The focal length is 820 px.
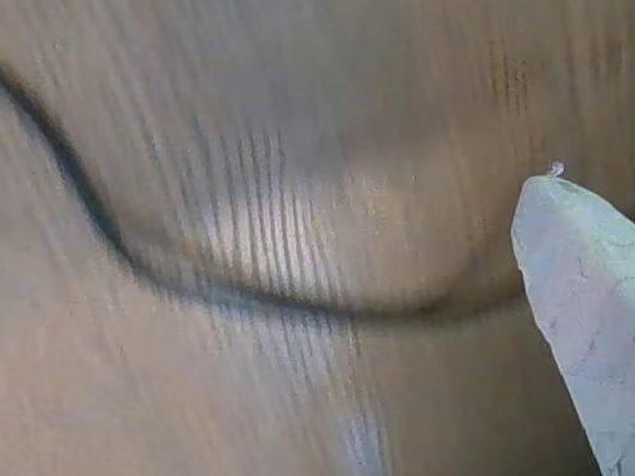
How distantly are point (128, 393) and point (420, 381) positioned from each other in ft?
0.54

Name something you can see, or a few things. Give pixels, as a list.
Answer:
- black cable (98,219)

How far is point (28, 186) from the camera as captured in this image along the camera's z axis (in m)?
0.34

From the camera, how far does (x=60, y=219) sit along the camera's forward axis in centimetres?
35.1

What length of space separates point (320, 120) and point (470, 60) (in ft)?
0.24

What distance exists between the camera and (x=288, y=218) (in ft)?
1.29

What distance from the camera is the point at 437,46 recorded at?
0.38 m

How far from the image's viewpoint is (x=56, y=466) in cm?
41.7

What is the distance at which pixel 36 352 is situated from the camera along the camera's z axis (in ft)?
1.24

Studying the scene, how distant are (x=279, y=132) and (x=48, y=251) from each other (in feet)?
0.39

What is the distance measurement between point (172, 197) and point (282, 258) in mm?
67

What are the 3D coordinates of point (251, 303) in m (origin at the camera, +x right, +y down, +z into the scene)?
(-0.034, 0.033, 0.410)

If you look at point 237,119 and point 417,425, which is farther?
point 417,425

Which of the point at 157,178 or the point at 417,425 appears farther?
the point at 417,425

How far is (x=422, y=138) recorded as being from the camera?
39.7 centimetres

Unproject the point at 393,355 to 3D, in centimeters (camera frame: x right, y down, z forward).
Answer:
(3.9, 6.3, 45.8)

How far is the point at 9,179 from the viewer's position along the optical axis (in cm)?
33.4
